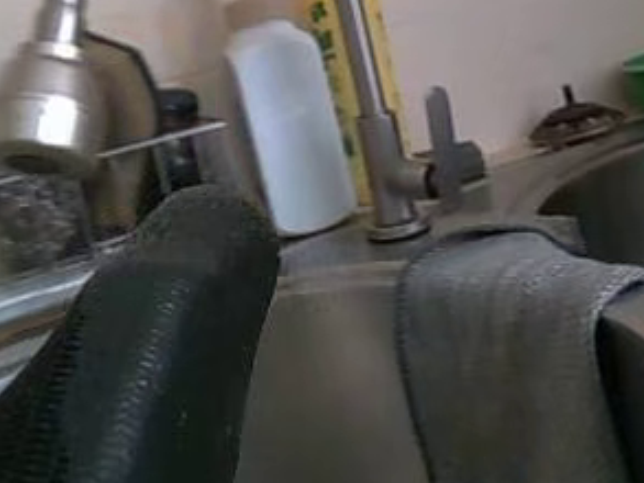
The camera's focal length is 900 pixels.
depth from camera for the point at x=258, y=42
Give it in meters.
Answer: 0.543
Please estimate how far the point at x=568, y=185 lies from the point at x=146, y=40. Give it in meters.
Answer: 0.280
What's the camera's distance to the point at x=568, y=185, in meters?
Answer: 0.552
